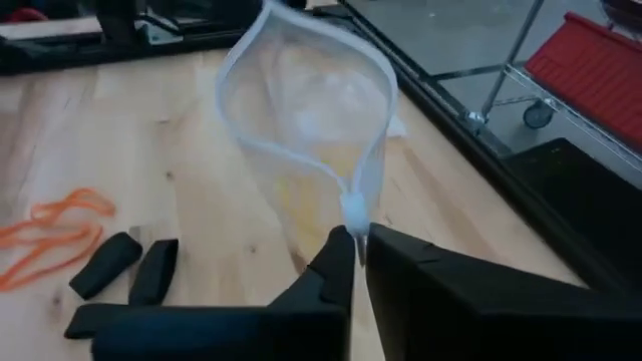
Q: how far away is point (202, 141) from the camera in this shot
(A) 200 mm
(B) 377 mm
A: B
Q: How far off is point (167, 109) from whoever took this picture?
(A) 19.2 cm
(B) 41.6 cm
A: B
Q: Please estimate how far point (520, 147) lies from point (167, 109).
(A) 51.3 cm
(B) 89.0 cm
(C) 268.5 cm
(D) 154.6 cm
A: D
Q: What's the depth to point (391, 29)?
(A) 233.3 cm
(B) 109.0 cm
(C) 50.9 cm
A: A
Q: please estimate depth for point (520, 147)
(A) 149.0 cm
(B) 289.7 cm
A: A
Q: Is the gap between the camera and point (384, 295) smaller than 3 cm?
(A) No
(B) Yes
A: A
